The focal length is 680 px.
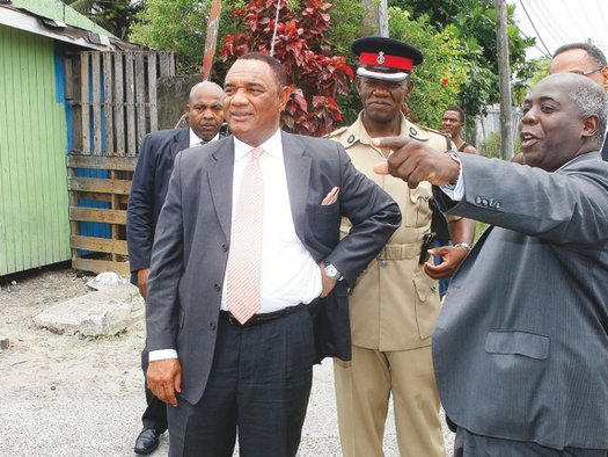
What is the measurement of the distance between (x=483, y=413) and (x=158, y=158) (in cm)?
244

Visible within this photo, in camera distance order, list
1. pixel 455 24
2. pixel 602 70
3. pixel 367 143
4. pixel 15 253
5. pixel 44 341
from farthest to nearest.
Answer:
pixel 455 24 → pixel 15 253 → pixel 44 341 → pixel 367 143 → pixel 602 70

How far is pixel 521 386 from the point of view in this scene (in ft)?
5.97

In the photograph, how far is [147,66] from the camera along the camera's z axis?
294 inches

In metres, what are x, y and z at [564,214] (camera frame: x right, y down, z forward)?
(0.61, -0.03, 1.57)

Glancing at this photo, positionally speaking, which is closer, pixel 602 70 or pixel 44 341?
pixel 602 70

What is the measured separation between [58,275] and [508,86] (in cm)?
769

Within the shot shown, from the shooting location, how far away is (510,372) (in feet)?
6.01

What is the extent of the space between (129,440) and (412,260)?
6.77 feet

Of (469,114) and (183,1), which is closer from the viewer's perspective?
(183,1)

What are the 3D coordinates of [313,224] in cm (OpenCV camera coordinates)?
(4, -2, 262)

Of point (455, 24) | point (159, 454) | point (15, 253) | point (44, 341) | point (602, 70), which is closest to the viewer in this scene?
point (602, 70)

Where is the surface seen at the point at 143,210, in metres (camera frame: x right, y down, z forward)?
(-0.88, -0.10, 3.75)

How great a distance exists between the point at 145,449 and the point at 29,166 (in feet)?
15.0

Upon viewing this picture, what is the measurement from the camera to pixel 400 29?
324 inches

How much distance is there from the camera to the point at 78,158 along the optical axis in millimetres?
7784

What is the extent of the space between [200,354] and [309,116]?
13.8 feet

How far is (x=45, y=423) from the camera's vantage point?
423 centimetres

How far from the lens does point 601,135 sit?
190 cm

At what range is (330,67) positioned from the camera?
653cm

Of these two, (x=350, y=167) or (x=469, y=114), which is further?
(x=469, y=114)

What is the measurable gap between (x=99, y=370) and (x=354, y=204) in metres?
3.12

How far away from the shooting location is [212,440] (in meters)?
2.50
